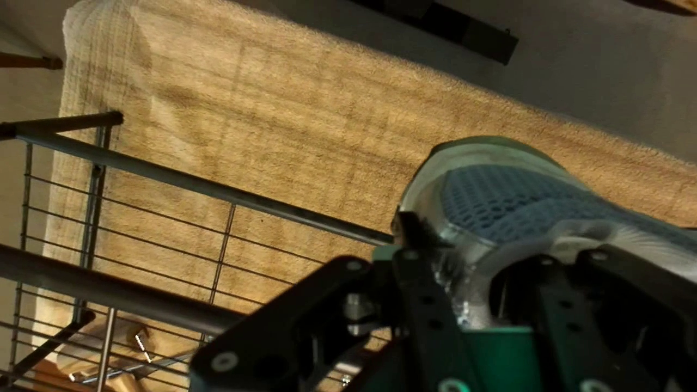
1. Tell me how far into the scene the tan terry-cloth towel located at [305, 109] sits, measured from the camera. Roughly is fine. Say it as you would aloud.
Nineteen inches
2. Estimate how far from the lens pixel [556, 104] is. Roughly is fine. Say it as you would aloud.
Forty-three inches
3. Order pixel [120, 292] and pixel [596, 85] by distance to the camera: which is closest?
Pixel [120, 292]
4. Quick one: depth of pixel [562, 40]? Roughly is fine. Say it as you would aloud.
Forty-two inches
5. camera to pixel [197, 46] longer than camera to pixel [496, 52]? Reply YES or NO.
NO
6. Can you tell if pixel [499, 341] is more than 5 inches away from the camera? Reply YES or NO.
NO
